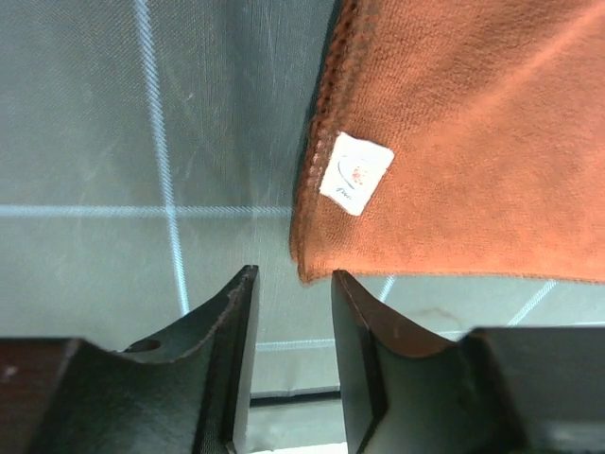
<question>Is pixel x=577, y=183 in excess of 3 in from the lens?</question>
<answer>Yes.</answer>
<question>what is distance of pixel x=141, y=323 to the camera</question>
<answer>~7.5 in.</answer>
<question>Is pixel x=205, y=36 out past 6 in from the camera?</question>
<answer>No.</answer>
<question>Is pixel x=146, y=376 at a shallower depth than pixel x=180, y=205?</question>
<answer>Yes.</answer>
<question>Are the camera and pixel x=215, y=434 separated by more than 6 in?</question>
<answer>No.</answer>
<question>Say the depth of pixel x=41, y=370.</question>
<answer>~1.3 in.</answer>
<question>Tell me the distance between pixel x=180, y=205 and pixel x=141, y=323.</question>
<answer>~3.3 in.</answer>
